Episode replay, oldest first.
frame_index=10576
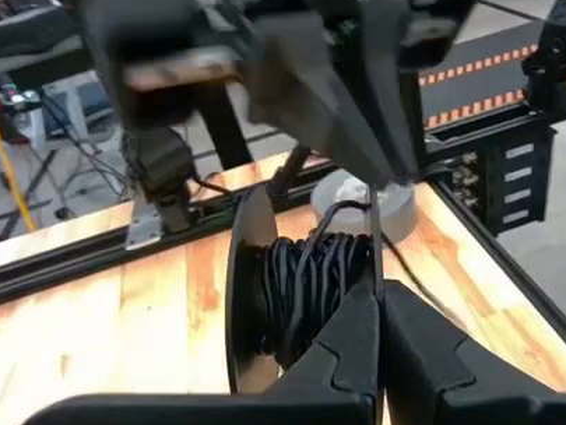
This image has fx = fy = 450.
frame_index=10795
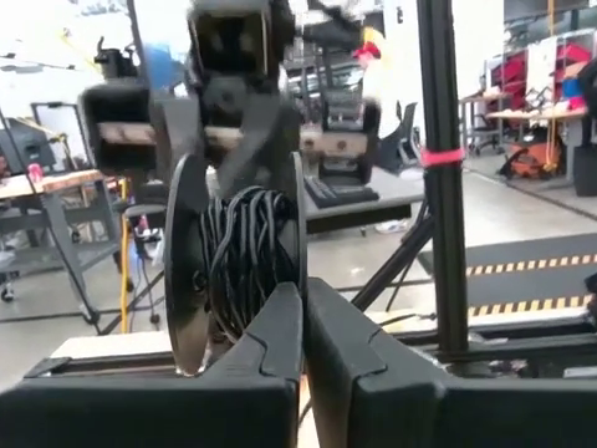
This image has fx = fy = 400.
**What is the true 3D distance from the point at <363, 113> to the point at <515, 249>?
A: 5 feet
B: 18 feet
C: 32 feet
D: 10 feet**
D

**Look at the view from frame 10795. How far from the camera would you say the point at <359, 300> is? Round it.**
2 feet.

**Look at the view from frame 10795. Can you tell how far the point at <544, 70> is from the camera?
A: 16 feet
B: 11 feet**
A

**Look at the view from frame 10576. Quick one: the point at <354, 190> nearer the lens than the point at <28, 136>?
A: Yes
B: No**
A

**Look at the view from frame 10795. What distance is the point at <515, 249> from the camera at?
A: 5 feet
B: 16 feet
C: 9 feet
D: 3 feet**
C

